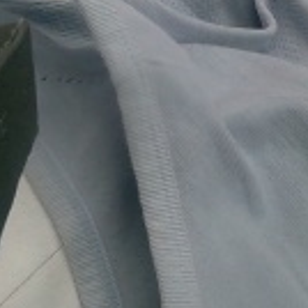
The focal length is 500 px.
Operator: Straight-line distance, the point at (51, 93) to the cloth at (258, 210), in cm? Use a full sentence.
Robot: The Euclidean distance from the point at (51, 93) to the cloth at (258, 210) measures 9.8 cm.
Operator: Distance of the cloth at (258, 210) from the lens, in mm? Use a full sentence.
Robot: The distance between the lens and the cloth at (258, 210) is 205 mm.
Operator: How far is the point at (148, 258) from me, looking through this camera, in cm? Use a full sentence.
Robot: The camera is separated from the point at (148, 258) by 18.9 cm.
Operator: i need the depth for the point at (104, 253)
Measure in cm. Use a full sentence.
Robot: Relative to the camera, the point at (104, 253) sits at a depth of 18.6 cm.
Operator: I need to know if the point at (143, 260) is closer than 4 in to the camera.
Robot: No
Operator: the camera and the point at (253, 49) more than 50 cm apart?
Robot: No
